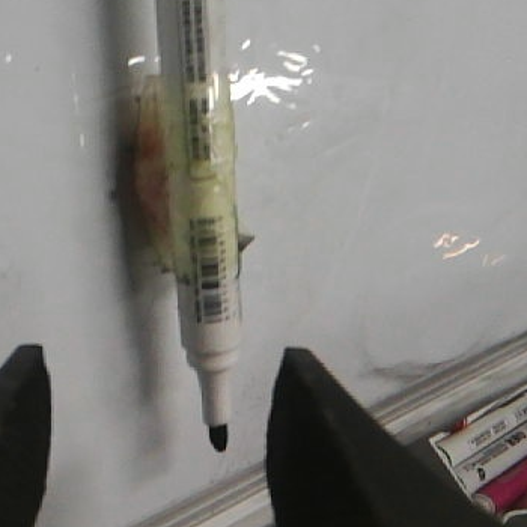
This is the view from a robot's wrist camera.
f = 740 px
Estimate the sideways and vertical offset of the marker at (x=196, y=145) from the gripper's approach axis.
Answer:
right: 0.8 centimeters and up: 2.3 centimeters
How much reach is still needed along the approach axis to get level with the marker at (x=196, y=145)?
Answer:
6.0 centimeters
